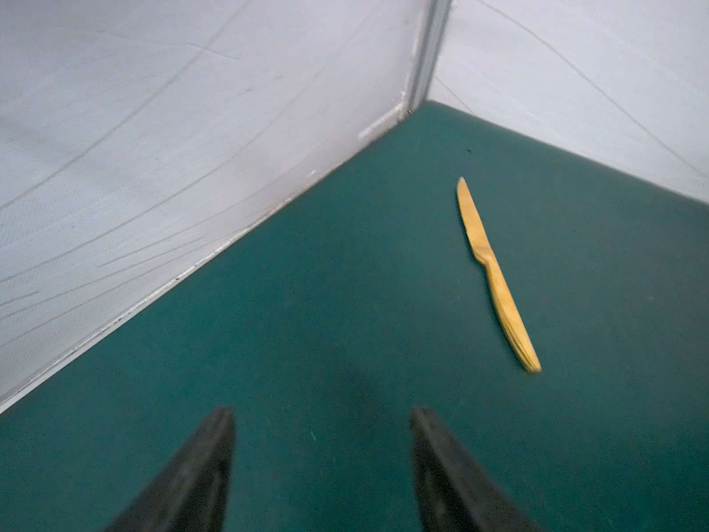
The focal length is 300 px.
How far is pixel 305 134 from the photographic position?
35.6 cm

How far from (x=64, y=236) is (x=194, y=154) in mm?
118

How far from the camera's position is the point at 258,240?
296mm

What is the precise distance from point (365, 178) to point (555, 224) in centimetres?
21.1

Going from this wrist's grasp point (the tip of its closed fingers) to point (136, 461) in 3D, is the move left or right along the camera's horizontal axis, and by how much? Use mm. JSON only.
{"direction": "left", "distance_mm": 129}

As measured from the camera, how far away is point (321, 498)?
17.6 centimetres

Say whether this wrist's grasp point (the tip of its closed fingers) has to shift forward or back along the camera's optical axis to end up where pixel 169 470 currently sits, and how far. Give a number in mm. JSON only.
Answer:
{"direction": "back", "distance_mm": 31}

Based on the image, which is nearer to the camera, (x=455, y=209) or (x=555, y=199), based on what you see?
(x=455, y=209)

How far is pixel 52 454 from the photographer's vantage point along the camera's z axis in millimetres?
177

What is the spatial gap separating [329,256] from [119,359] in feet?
0.629

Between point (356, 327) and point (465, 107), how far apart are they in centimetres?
42.6

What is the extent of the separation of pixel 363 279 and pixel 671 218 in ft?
1.192

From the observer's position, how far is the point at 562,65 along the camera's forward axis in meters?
0.407

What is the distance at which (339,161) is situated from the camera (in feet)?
1.447

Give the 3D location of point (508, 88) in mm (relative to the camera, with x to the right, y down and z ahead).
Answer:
(222, -244, 457)

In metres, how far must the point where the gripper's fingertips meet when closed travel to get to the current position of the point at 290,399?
0.122

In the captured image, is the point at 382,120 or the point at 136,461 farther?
the point at 382,120

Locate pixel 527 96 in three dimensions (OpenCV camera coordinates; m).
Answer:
(0.244, -0.227, 0.449)

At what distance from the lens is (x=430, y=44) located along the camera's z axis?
17.54 inches

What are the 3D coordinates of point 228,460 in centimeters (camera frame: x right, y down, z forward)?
(-3.4, 4.9, 7.8)

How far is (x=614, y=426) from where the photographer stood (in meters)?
0.222

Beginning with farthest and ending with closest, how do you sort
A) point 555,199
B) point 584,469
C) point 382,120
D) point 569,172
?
point 382,120 → point 569,172 → point 555,199 → point 584,469

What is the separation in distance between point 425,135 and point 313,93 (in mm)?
183

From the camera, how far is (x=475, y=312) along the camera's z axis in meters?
0.265

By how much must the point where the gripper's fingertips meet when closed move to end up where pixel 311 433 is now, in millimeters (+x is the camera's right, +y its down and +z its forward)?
(-19, 54, 99)

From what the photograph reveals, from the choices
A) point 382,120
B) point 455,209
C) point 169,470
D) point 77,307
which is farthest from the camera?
point 382,120
